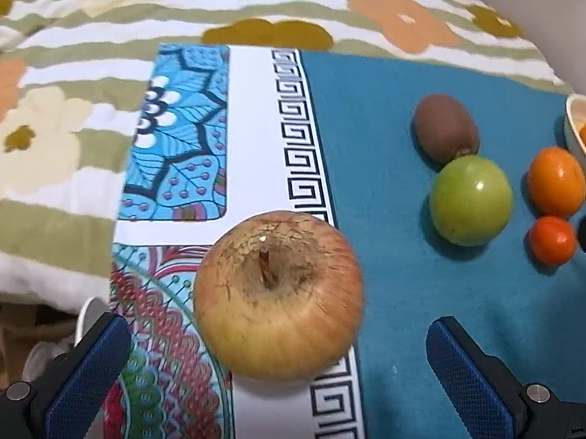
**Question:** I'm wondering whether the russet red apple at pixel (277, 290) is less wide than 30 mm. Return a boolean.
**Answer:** false

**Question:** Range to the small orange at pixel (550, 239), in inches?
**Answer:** 7.4 in

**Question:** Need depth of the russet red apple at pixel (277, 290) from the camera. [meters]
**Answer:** 0.122 m

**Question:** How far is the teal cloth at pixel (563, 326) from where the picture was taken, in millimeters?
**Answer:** 183 mm

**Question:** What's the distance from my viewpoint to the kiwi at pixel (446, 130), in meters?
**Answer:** 0.220 m

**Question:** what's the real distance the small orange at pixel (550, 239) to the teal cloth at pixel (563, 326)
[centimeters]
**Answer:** 6.6 cm

